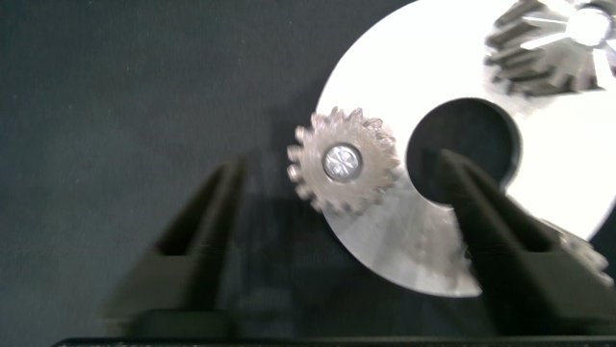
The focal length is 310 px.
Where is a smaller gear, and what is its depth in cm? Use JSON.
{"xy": [344, 161], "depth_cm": 11.8}
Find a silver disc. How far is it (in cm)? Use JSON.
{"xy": [577, 173], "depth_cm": 13.6}
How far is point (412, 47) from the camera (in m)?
0.133
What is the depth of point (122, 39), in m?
0.154
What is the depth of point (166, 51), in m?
0.153
